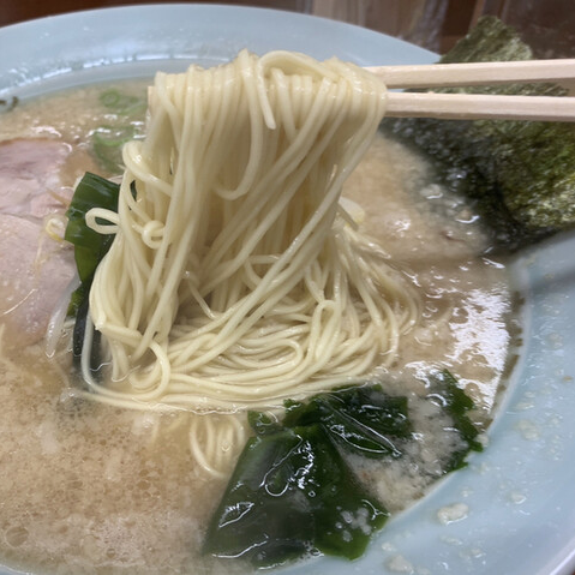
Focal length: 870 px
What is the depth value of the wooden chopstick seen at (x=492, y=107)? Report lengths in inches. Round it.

9

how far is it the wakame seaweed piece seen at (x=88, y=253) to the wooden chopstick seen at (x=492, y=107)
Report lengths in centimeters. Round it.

11

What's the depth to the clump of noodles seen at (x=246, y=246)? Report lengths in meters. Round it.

0.22

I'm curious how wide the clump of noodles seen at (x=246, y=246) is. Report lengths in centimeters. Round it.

9

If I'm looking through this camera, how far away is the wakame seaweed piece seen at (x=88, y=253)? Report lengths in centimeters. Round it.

24

